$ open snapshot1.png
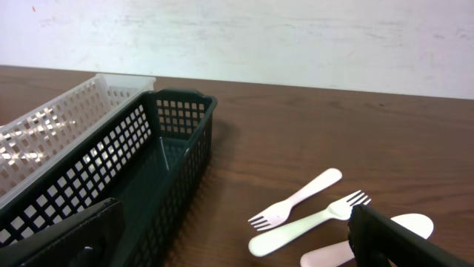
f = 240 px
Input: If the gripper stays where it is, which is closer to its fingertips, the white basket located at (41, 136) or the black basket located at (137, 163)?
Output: The black basket
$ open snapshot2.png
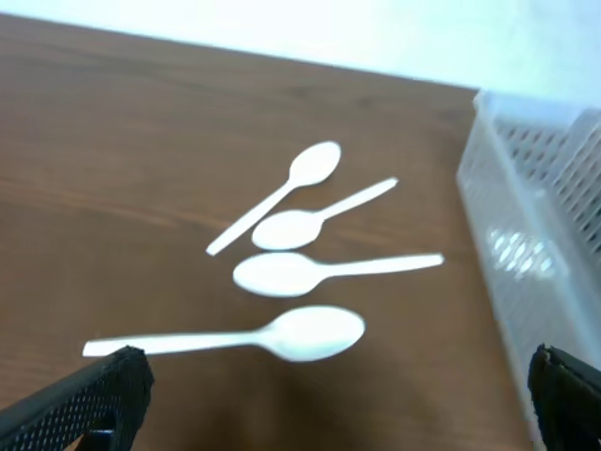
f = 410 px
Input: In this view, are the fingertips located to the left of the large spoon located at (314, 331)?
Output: No
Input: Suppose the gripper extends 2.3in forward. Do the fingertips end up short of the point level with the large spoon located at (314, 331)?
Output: Yes
